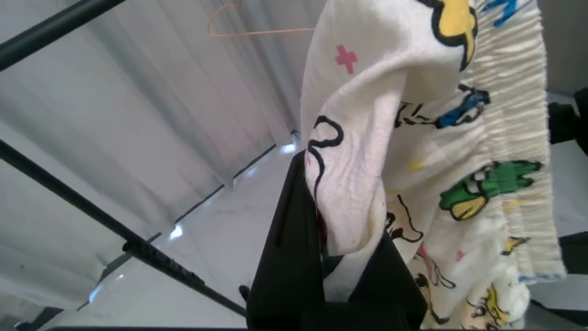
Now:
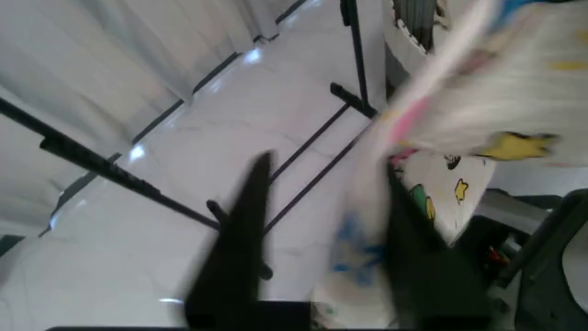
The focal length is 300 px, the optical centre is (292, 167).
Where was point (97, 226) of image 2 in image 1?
[133, 304]
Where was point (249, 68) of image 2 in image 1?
[285, 157]
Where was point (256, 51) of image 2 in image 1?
[292, 143]
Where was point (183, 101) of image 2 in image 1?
[224, 186]
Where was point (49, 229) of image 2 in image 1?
[87, 303]
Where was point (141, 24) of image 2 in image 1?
[197, 124]
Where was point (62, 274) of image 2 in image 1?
out of view
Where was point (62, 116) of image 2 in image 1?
[121, 199]
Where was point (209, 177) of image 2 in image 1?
[243, 262]
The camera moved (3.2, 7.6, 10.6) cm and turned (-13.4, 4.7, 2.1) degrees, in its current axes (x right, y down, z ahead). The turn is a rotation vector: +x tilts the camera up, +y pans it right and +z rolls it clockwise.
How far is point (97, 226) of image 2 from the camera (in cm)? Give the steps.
Match in image 1: (133, 304)
Lens distortion: small
Corrected for the turn = (133, 304) rotated by (13.4, -4.7, -2.1) degrees = (118, 236)
Shift in x = 118 - 97 = 21 px
Pixels from centre = 118 - 292 = -174 px
Depth = (focal length * move right - pixels from centre * move ahead) / shift = (300 * 3.2 - (-174) * 10.6) / 21 = (960 - (-1844.4)) / 21 = 2804.4 / 21 = 133.5 cm
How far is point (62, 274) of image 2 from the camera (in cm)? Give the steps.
Match in image 1: out of view, so can't triangulate
Depth ~ 127.4 cm
